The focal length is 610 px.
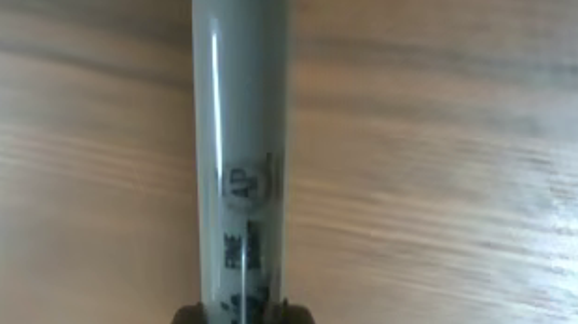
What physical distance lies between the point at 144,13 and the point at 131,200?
0.05 metres

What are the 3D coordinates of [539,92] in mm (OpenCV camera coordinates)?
(46, -13, 115)

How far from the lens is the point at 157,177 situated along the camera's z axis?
145mm

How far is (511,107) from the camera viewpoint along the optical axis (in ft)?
0.39

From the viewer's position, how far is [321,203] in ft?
0.46

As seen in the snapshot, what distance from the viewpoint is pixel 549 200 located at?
0.415 feet

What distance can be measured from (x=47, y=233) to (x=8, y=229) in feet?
0.04

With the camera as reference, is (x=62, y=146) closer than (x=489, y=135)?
No

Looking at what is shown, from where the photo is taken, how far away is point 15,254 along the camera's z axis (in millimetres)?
171

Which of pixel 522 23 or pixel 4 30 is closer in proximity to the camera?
pixel 522 23

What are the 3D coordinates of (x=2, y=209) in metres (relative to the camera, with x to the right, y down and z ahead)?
(-0.079, 0.013, 0.163)

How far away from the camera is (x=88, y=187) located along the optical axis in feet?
0.50

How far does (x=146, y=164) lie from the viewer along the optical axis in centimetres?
14.4

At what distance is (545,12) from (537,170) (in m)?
0.03

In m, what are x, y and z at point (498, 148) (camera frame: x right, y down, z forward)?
(0.041, -0.003, 0.123)

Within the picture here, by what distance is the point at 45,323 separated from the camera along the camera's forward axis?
18.4 cm

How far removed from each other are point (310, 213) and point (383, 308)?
31 millimetres

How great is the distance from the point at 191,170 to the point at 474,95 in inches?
2.56

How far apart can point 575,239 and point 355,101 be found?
0.176 ft

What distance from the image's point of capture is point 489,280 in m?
0.14
